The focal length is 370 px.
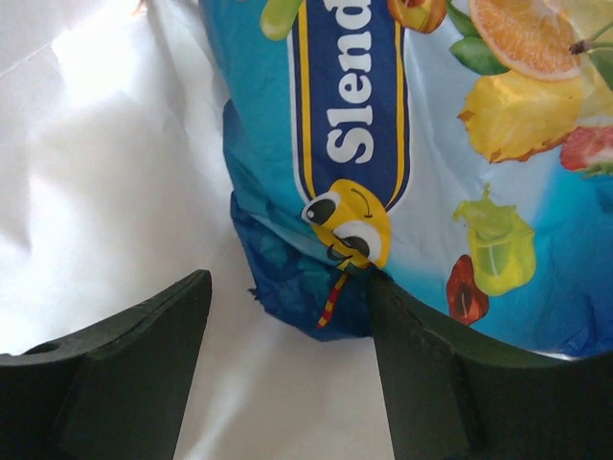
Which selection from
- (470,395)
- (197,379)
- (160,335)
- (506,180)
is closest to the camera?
(470,395)

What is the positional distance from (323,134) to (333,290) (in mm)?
60

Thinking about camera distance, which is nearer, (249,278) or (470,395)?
(470,395)

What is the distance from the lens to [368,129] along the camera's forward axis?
0.421 ft

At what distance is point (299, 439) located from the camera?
0.583 ft

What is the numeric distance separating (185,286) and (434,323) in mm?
76

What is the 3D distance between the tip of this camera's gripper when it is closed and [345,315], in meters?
0.029

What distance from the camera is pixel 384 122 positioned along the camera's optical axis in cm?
12.9

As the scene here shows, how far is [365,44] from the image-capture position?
0.124m

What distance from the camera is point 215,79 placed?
156 millimetres

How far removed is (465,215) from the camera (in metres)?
0.142

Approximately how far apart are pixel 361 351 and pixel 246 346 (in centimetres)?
5.5

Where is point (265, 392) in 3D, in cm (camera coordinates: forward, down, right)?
(17.2, 7.6, -1.8)

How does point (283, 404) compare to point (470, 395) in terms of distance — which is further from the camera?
point (283, 404)

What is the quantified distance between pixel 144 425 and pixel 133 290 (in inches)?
3.21

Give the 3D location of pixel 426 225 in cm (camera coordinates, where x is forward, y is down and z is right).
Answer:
(14.0, -0.1, 4.6)

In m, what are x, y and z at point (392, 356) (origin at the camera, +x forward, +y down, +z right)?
(0.106, 0.037, 0.025)

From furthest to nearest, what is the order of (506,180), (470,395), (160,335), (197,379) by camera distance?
(197,379)
(506,180)
(160,335)
(470,395)

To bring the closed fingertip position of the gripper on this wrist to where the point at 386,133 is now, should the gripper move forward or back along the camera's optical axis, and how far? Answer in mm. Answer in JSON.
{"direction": "back", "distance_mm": 19}

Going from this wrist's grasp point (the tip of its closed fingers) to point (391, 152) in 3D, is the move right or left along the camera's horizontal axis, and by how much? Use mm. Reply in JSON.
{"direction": "right", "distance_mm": 37}

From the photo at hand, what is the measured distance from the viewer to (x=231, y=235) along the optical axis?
0.534 ft

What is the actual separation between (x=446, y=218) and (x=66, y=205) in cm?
15.0

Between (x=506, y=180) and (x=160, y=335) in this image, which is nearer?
(x=160, y=335)

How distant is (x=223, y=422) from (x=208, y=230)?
88mm

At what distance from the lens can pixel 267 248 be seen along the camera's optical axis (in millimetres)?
149

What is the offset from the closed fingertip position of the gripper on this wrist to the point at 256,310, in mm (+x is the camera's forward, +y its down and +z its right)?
(19, 18, -15)

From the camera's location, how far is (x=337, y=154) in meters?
0.130
